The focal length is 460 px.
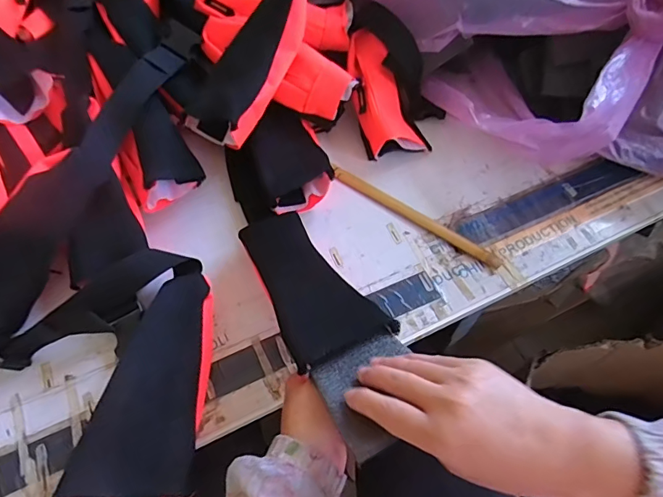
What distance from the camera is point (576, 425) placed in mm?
300

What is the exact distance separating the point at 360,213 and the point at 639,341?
0.55 meters

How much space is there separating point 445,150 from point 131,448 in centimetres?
52.2

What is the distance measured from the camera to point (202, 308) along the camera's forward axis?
1.645 feet

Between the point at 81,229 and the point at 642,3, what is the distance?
68.8cm

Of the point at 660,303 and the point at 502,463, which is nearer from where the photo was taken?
the point at 502,463

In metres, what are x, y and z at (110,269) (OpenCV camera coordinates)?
(-0.250, 0.024, 0.521)

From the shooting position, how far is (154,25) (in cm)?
63.7

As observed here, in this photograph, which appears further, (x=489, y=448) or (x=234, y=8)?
(x=234, y=8)

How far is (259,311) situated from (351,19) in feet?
1.43

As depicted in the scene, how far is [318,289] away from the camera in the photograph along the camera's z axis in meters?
0.46

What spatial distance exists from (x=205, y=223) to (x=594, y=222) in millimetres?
504

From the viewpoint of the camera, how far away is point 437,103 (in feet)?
2.10

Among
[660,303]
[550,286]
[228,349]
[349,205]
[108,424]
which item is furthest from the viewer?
[660,303]

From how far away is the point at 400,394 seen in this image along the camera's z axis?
32.6 centimetres

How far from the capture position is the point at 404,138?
2.055 ft

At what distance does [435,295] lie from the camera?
546 millimetres

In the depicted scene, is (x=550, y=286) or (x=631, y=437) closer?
(x=631, y=437)

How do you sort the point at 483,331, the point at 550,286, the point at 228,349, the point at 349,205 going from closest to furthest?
the point at 228,349 < the point at 349,205 < the point at 550,286 < the point at 483,331

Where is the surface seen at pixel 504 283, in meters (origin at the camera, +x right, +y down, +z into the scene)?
(0.206, 0.042, 0.553)

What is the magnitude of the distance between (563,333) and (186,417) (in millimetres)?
1054

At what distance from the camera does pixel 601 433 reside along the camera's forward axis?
0.967 ft

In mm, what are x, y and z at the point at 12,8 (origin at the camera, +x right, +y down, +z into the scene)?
(-419, -316, 607)
